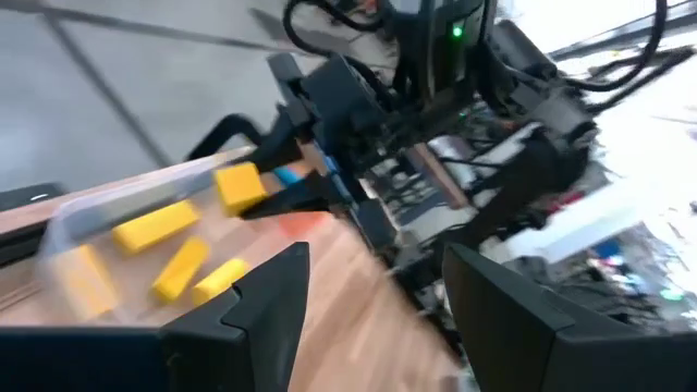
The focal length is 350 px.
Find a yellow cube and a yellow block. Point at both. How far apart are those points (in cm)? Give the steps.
Yellow cube: at (182, 267), depth ≈ 36.0 cm
Yellow block: at (158, 224), depth ≈ 36.7 cm
Offset in the image plane ≈ 5.2 cm
Depth offset = 36.7 - 36.0 = 0.7 cm
Straight-line distance = √(offset in the image plane² + depth offset²) = √(5.2² + 0.7²) = 5.2 cm
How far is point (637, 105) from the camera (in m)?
3.593
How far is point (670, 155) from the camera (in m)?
3.378
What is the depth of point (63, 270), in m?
0.278
